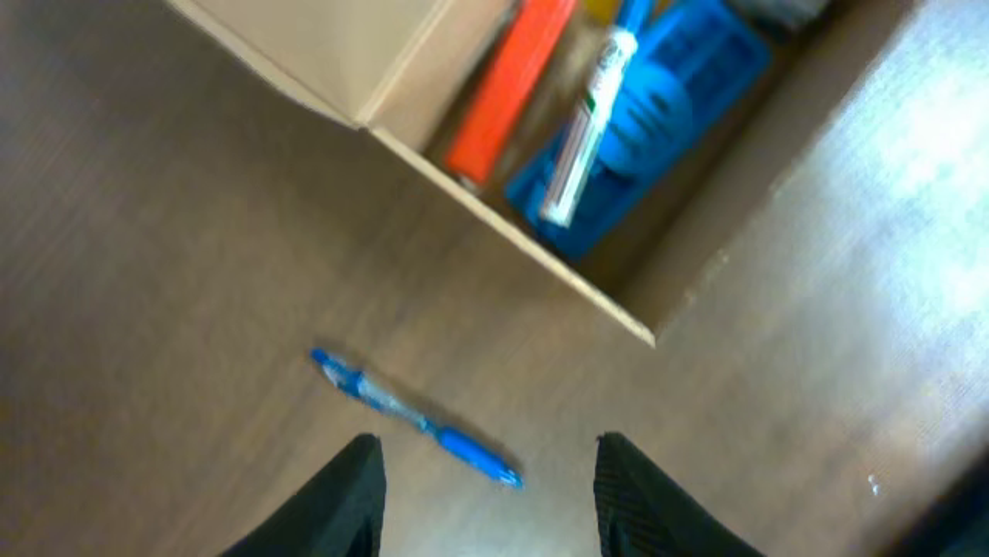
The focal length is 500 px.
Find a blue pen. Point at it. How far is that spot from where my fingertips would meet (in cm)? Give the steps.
Where the fingertips would meet: at (490, 457), depth ~ 9.5 cm
Blue pen: at (348, 378), depth ~ 28.8 cm
Ahead = object depth - fingertip depth = 28.8 - 9.5 = 19.3 cm
Right of the fingertips ~ -8.3 cm
Down from the fingertips ~ 2.3 cm
Distance = sqrt(ahead**2 + right**2 + down**2) = sqrt(19.3**2 + (-8.3)**2 + 2.3**2) = 21.1 cm
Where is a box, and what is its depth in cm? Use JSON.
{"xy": [373, 61], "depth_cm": 18.0}
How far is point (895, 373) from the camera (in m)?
0.289
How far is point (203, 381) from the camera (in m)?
0.298
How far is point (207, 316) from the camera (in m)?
0.294
